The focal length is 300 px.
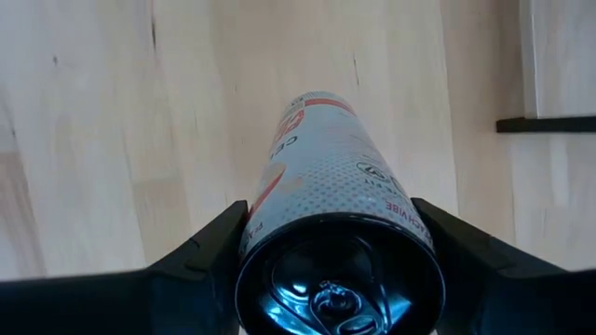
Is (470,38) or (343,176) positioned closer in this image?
(343,176)

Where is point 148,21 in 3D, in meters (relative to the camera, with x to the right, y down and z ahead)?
(-0.126, -0.122, 0.253)

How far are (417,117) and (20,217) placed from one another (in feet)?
1.194

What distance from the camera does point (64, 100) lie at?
0.854ft

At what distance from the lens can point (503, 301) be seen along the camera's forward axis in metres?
0.065

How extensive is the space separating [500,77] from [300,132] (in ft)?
0.721

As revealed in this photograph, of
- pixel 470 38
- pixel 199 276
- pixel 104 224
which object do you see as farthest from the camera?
pixel 104 224

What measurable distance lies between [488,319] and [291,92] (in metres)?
0.216

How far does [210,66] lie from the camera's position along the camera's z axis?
0.837 feet

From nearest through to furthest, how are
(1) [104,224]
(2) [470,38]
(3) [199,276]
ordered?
(3) [199,276], (2) [470,38], (1) [104,224]

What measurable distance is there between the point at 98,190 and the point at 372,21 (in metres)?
0.279

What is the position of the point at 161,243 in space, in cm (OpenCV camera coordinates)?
(-12.3, 6.9, 27.0)

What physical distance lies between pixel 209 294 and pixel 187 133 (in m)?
0.211

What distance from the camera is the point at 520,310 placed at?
0.061 m

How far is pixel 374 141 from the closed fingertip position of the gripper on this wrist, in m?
0.164

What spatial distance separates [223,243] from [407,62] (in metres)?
0.231

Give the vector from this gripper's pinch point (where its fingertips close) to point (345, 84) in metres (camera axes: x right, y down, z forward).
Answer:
(0.029, -0.088, 0.145)

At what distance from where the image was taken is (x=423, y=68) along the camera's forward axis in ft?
0.825

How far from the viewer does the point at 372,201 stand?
76 millimetres

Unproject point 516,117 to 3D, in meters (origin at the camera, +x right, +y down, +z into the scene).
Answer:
(0.185, -0.042, 0.253)

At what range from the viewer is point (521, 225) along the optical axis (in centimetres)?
26.2

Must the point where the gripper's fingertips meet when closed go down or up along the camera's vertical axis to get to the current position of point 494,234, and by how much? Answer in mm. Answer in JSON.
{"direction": "down", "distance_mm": 41}

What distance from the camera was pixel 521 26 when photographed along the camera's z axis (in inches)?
8.44

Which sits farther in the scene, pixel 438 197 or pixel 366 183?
pixel 438 197

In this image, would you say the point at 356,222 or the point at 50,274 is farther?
the point at 50,274

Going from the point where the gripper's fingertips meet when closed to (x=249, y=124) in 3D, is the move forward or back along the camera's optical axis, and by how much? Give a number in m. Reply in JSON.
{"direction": "forward", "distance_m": 0.150}

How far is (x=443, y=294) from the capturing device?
3.15 inches
